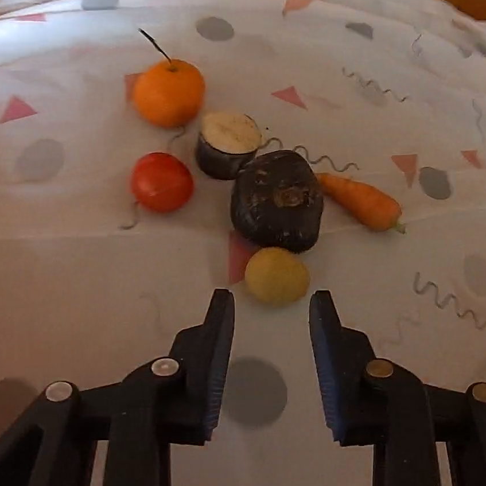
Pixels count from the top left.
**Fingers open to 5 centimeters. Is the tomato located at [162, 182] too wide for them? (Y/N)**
N

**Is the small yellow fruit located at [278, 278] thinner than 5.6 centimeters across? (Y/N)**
Y

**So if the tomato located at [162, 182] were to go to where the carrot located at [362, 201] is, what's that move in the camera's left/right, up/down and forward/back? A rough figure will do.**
right 10 centimeters, down 1 centimeter and forward 4 centimeters

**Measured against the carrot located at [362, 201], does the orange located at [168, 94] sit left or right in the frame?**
left

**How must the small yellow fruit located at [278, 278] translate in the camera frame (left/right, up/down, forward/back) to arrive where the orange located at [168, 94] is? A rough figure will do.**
left 6 centimeters, up 9 centimeters and forward 3 centimeters

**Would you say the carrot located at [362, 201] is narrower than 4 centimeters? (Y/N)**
Y

